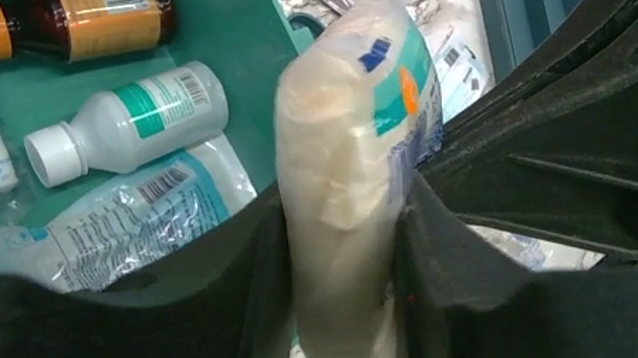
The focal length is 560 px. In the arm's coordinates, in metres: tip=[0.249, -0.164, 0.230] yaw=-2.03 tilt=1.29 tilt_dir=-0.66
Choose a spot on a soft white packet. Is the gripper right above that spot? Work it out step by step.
Soft white packet: pixel (358, 104)
Where the gripper would land: (152, 246)
Offset right in the picture ≈ -0.024 m (measured in the arm's xy plane; from this camera angle, the point appears right of the landing spot)
Offset up in the picture ≈ 0.003 m
Picture right, in the arm's axes = (cos(yaw), sin(yaw)) = (cos(-2.03), sin(-2.03)) = (-0.443, -0.896)
Picture up, in the arm's axes = (-sin(yaw), cos(yaw)) = (0.896, -0.443)
Move = offset right × picture right + offset up × picture up = -0.024 × (-0.443, -0.896) + 0.003 × (0.896, -0.443) = (0.013, 0.020) m
Target = tip + move = (0.249, -0.164) + (0.013, 0.020) = (0.262, -0.144) m
Distance to move = √(0.013² + 0.020²) = 0.024 m
Lined up (within 0.02 m)? 0.024 ≥ 0.02, so no
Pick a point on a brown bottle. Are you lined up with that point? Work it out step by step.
Brown bottle: pixel (80, 19)
Where the gripper would land: (152, 246)
Offset right in the picture ≈ -0.057 m
Offset up in the picture ≈ 0.108 m
Picture right, in the arm's axes = (cos(yaw), sin(yaw)) = (cos(-2.03), sin(-2.03)) = (-0.443, -0.896)
Picture up, in the arm's axes = (-sin(yaw), cos(yaw)) = (0.896, -0.443)
Move = offset right × picture right + offset up × picture up = -0.057 × (-0.443, -0.896) + 0.108 × (0.896, -0.443) = (0.122, 0.003) m
Target = tip + move = (0.249, -0.164) + (0.122, 0.003) = (0.371, -0.161) m
Distance to move = √(0.122² + 0.003²) = 0.122 m
Lined up (within 0.02 m)? 0.122 ≥ 0.02, so no
